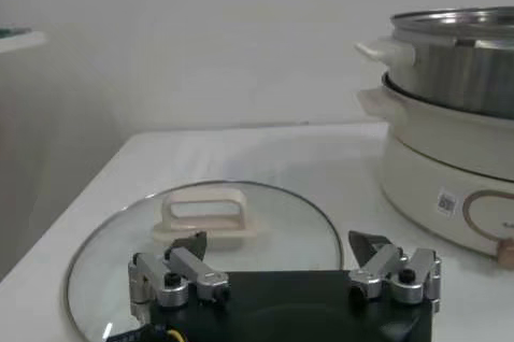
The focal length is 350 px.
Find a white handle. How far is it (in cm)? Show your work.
Position in the image: (389, 52)
Edge pixels: (361, 52), (414, 52)
Apparent span = 414 - 361 = 53 px
Physical span ≈ 5.1 cm
Distance from the camera = focal length · physical span / apparent span = 350 · 5.1 / 53 = 33.7 cm
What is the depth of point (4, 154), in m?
0.747
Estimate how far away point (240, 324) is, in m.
0.136
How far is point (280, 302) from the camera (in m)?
0.148
